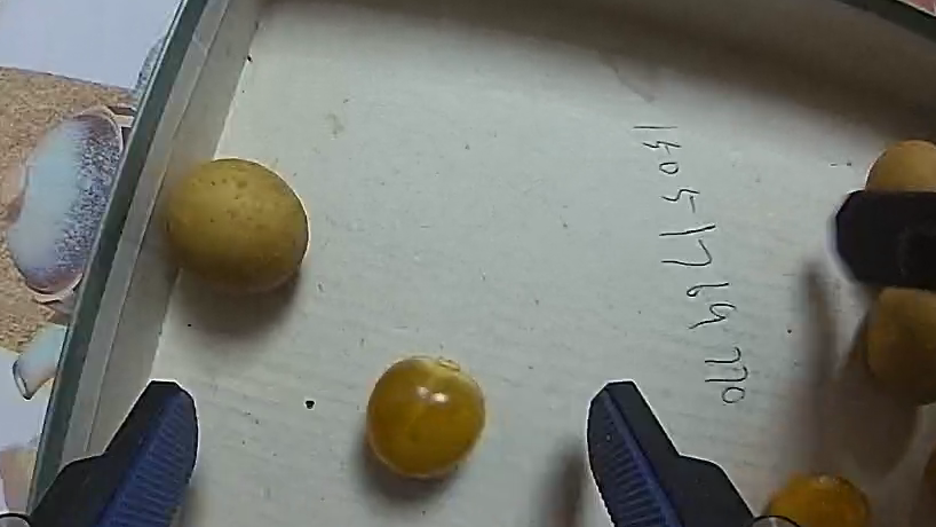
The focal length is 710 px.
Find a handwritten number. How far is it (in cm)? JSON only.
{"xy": [704, 259], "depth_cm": 14.0}
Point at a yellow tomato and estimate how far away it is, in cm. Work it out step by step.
Location: (425, 416)
Edge pixels: (367, 410), (485, 427)
Size in pixels = √((485 − 367)² + (427 − 410)²) = 119 px
Physical size ≈ 2.1 cm
Depth = focal length × physical size ÷ size in pixels = 710 × 2.1 ÷ 119 = 12.5 cm
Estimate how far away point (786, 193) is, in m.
0.143
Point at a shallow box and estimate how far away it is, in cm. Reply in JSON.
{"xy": [443, 65], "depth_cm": 15.4}
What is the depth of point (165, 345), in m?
0.142
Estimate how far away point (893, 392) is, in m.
0.122
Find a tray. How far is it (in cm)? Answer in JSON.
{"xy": [499, 111], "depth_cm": 15.1}
